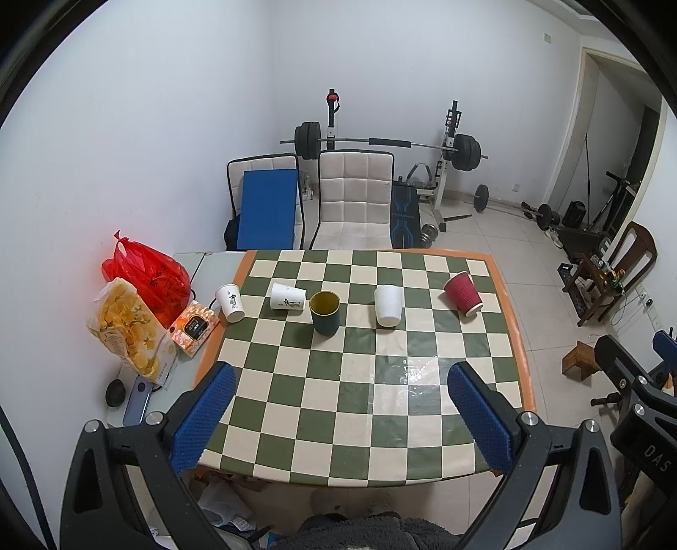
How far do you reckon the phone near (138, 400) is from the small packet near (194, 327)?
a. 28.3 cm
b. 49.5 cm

a. 28.3 cm

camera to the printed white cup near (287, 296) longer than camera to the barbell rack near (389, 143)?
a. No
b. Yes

a. No

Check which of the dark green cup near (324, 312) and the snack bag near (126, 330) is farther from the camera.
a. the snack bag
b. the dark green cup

b. the dark green cup

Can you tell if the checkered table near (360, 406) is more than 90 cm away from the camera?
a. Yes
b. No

b. No

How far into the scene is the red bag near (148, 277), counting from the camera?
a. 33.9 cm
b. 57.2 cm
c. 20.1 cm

b. 57.2 cm

